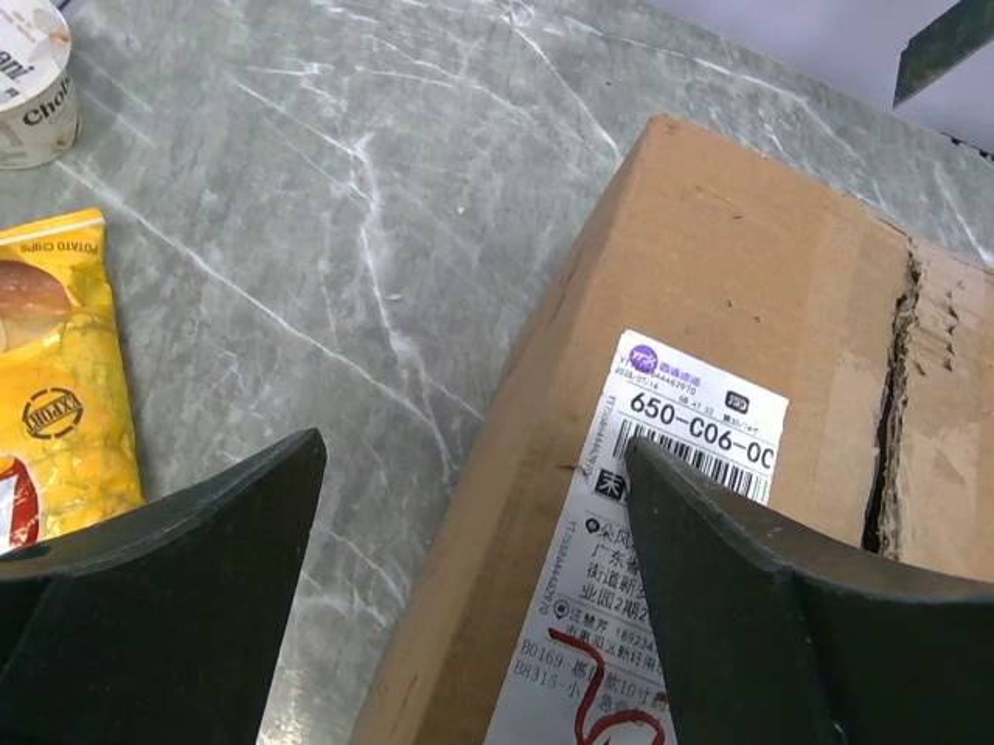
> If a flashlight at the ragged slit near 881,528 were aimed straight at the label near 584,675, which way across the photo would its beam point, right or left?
left
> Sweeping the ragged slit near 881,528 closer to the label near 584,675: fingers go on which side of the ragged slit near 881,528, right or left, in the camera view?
right
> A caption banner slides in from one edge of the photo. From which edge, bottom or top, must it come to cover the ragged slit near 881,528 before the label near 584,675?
top
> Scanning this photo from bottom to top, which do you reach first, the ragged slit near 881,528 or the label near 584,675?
the label
